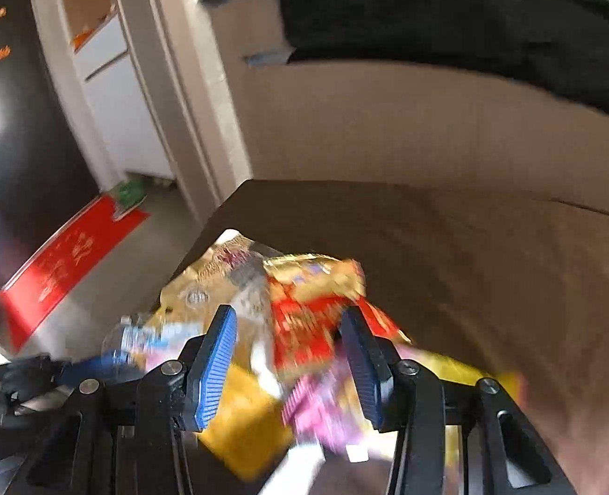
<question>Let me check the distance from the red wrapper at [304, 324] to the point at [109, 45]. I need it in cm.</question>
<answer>137.8 cm.</answer>
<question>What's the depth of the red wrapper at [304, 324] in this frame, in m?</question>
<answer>0.171 m.</answer>
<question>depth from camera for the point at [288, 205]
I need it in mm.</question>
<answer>285 mm.</answer>
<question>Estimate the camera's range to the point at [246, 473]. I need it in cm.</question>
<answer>12.0 cm.</answer>
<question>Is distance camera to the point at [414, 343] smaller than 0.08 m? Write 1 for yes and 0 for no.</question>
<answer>0</answer>
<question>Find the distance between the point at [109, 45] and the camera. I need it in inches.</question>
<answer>30.9 in.</answer>
